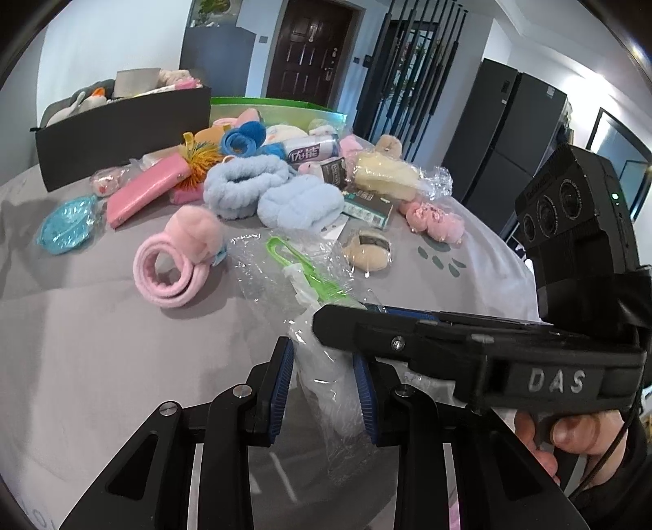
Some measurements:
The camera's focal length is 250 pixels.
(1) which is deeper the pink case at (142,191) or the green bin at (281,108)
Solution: That would be the green bin.
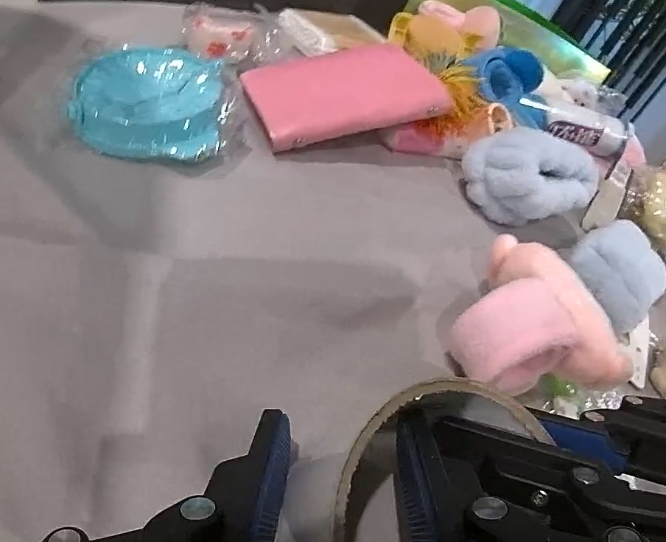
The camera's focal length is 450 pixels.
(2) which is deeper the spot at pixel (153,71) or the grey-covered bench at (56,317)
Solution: That would be the spot at pixel (153,71).
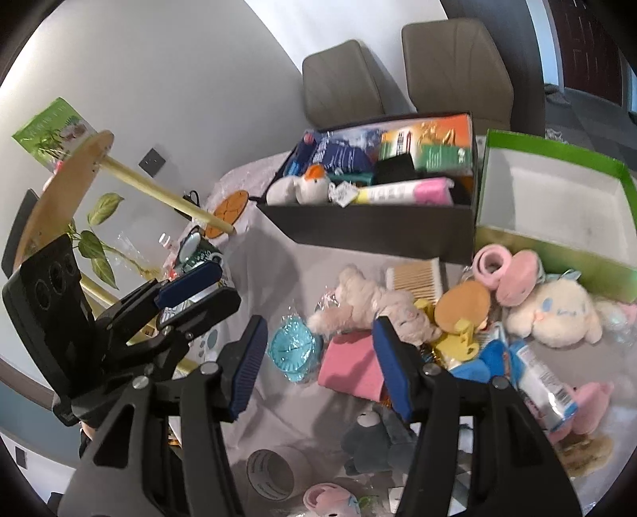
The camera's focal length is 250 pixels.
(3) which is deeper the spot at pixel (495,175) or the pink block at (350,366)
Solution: That would be the spot at pixel (495,175).
